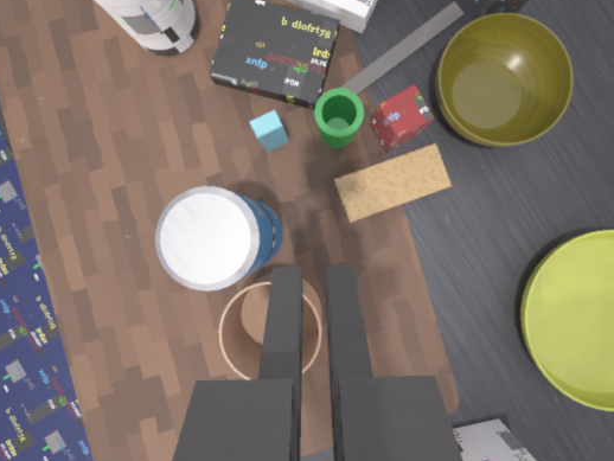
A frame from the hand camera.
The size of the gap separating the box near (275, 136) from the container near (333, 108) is 23 millimetres.
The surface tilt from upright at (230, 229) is 90°.
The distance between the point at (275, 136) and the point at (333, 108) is 48 millimetres.
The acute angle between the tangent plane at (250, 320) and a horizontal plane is 0°.
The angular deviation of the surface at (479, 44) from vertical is 38°.
